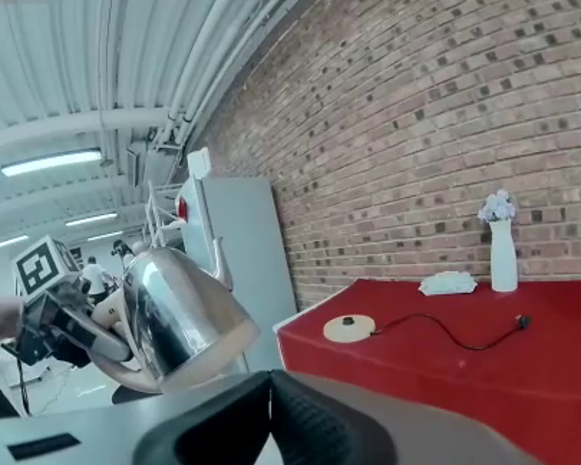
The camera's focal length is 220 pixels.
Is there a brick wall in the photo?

Yes, a brick wall is visible in the background.

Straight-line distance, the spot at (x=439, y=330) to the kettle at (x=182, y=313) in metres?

0.6 meters

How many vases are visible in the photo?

One vase.

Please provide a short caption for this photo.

A metallic kettle held near a red-covered table

